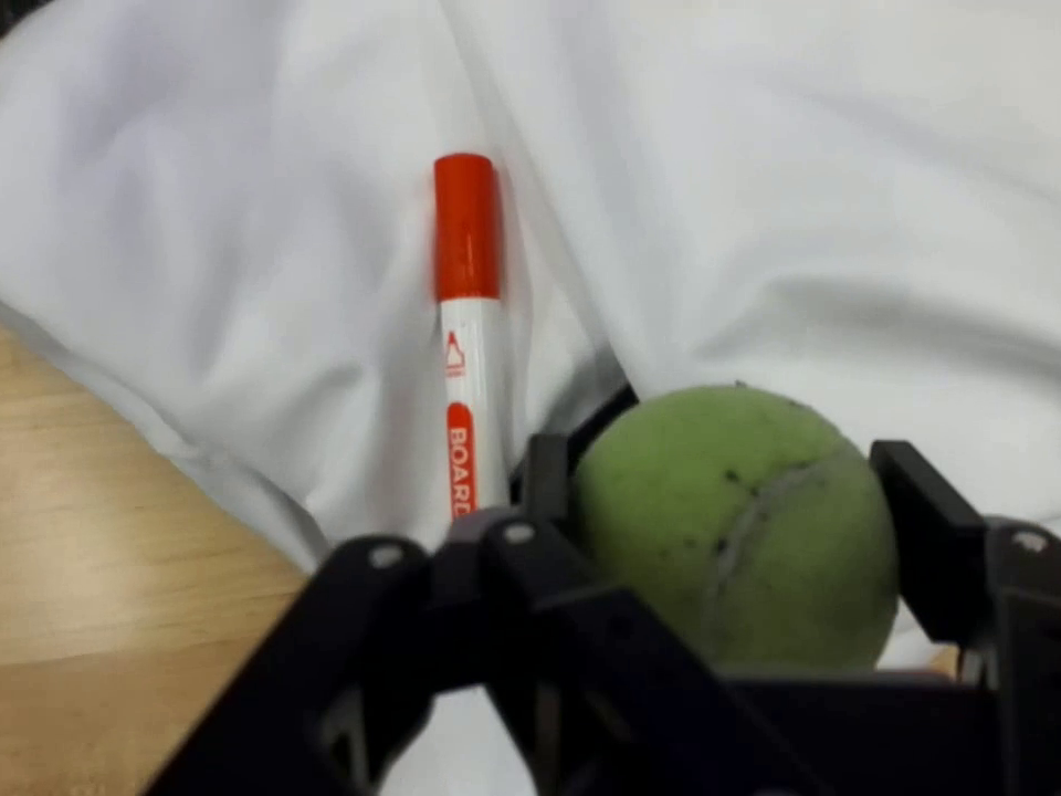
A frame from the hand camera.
How much length does the red cap seen at (466, 229) have? Reply in plain English. Answer: At its longest, the red cap seen at (466, 229) measures roughly 1.4 in.
For my lab report, what is the width of the red cap seen at (466, 229)? Reply in plain English. Answer: The physical width of the red cap seen at (466, 229) comes out to 0.6 in.
Need depth of the rumpled white cloth seen at (921, 222) from the camera. Reply in plain English. Answer: The rumpled white cloth seen at (921, 222) is at a depth of 7.9 in.
Which one's nearer, the red cap seen at (466, 229) or the green tennis ball seen at (743, 543)? Reply in plain English. Answer: Of the red cap seen at (466, 229) and the green tennis ball seen at (743, 543), the lower depth value goes to the green tennis ball.
